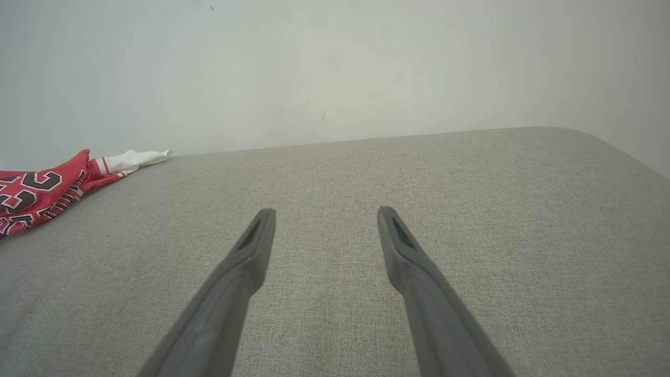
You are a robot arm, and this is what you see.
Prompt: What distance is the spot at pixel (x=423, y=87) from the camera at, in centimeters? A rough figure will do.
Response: Approximately 53 cm.

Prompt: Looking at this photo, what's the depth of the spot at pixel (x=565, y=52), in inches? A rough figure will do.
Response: It's roughly 18 in from the lens.

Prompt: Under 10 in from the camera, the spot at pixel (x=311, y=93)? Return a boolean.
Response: False

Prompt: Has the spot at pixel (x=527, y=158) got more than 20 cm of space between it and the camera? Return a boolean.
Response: True

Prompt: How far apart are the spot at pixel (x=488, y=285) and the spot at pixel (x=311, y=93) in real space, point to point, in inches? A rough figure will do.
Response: My estimate is 20 in.

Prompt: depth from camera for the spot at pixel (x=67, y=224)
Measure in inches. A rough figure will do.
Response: I'd estimate 13 in.

